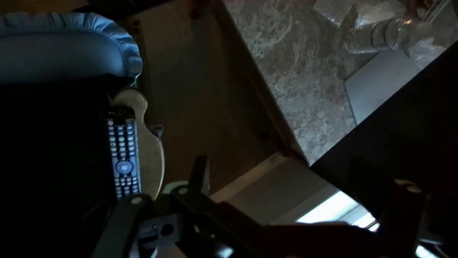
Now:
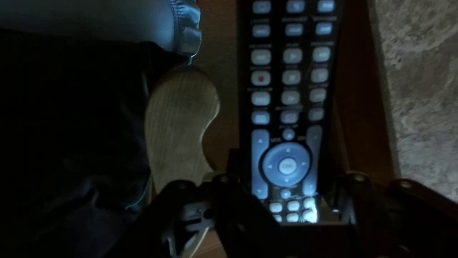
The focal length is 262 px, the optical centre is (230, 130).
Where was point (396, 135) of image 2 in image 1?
[275, 97]
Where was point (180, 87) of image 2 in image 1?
[124, 97]
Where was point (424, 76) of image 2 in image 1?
[280, 58]
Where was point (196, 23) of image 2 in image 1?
[137, 52]
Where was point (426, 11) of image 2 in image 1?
[268, 22]
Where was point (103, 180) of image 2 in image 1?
[98, 157]
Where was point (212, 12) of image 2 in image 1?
[155, 32]
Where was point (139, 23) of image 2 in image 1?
[98, 62]
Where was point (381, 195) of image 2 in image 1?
on the gripper
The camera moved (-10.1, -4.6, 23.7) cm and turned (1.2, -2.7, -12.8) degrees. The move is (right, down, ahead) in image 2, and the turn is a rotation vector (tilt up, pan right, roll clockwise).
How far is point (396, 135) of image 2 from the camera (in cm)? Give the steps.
Match in image 1: (275, 97)
Lens distortion: small
Without the rotation = (275, 97) rotated by (-1.2, 2.7, 12.8) degrees = (293, 114)
Disparity in x = 293 − 396 = -103 px
Pixels from centre = 293 − 230 = 63 px
Depth = (focal length × move right − pixels from centre × move ahead) / disparity = (262 × (-10.1) − 63 × 23.7) / (-103) = (-2646.2 − 1493.1) / (-103) = -4139.3 / (-103) = 40.2 cm
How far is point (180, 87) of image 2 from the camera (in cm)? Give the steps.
Match in image 1: (124, 97)
Lens distortion: small
Without the rotation = (124, 97) rotated by (-1.2, 2.7, 12.8) degrees = (147, 82)
Disparity in x = 147 − 180 = -33 px
Pixels from centre = 147 − 230 = -83 px
Depth = (focal length × move right − pixels from centre × move ahead) / disparity = (262 × (-10.1) − (-83) × 23.7) / (-33) = (-2646.2 − (-1967.1)) / (-33) = -679.1 / (-33) = 20.6 cm
